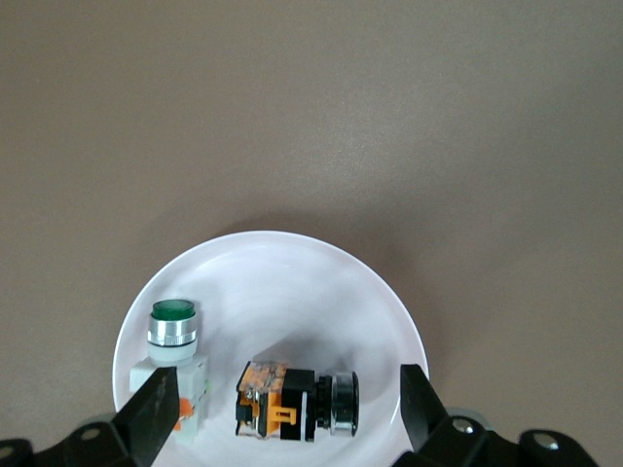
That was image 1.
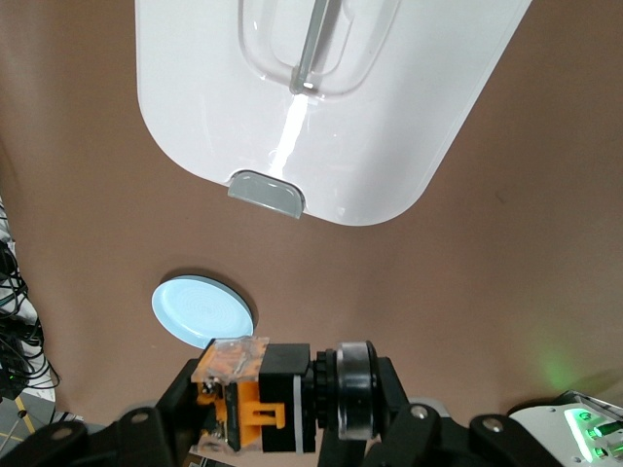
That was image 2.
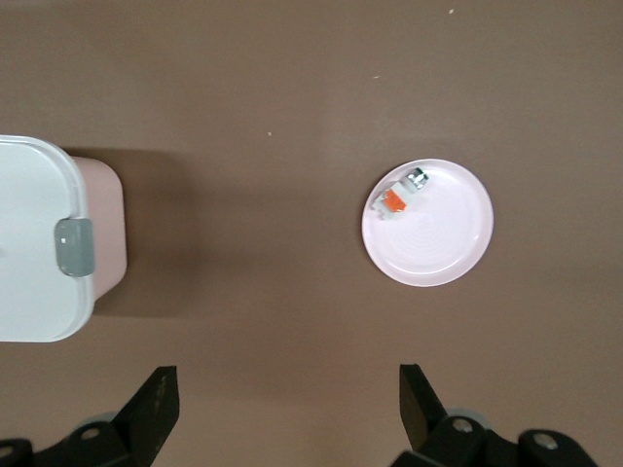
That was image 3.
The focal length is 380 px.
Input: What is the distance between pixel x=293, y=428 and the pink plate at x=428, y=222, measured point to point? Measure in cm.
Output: 40.1 cm
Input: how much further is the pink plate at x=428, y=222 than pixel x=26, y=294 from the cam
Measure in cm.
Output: 11.9 cm
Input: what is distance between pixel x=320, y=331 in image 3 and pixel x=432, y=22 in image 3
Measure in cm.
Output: 47.0 cm
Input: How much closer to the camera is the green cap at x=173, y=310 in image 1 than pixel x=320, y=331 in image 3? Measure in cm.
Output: 37.6 cm
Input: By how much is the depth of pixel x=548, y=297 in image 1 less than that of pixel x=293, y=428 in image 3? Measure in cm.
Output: 39.6 cm
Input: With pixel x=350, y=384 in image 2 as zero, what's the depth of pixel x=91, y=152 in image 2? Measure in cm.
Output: 39.6 cm
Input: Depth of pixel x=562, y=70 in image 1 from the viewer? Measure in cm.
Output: 21.2 cm
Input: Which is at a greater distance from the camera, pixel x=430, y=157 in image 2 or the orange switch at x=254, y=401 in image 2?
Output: pixel x=430, y=157 in image 2
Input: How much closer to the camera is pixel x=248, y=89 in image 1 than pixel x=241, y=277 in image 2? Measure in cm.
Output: 39.6 cm
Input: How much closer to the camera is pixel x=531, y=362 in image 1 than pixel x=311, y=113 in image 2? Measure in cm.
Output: 4.8 cm
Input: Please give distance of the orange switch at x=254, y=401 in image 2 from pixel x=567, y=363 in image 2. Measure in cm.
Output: 66.3 cm
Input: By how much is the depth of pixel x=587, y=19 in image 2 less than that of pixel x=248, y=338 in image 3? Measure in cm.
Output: 25.7 cm
